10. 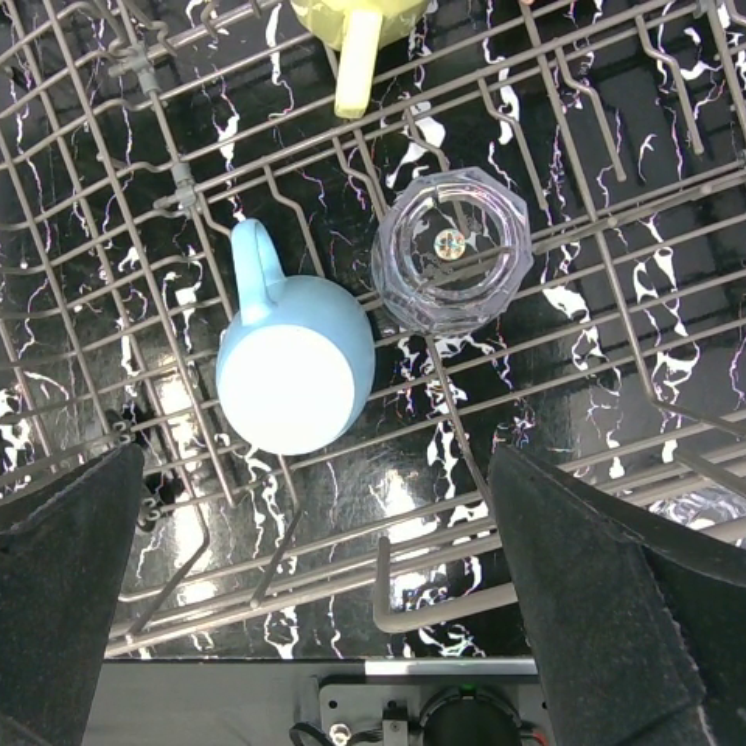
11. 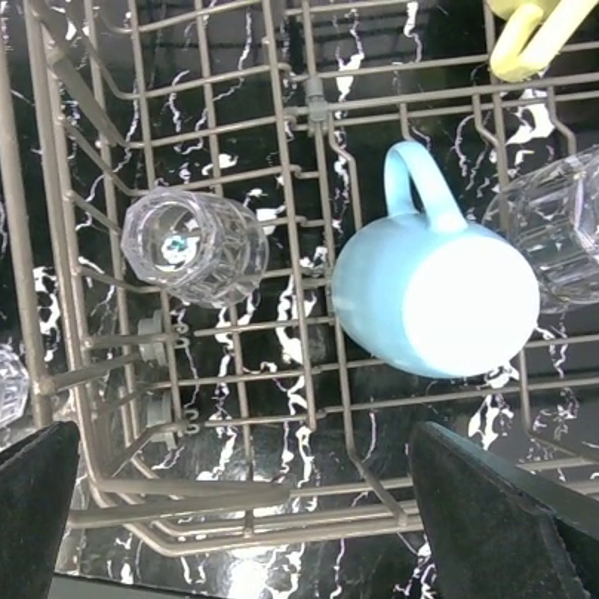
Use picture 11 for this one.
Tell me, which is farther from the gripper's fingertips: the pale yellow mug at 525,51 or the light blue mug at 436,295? the pale yellow mug
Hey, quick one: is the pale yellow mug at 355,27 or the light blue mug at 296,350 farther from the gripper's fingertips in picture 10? the pale yellow mug
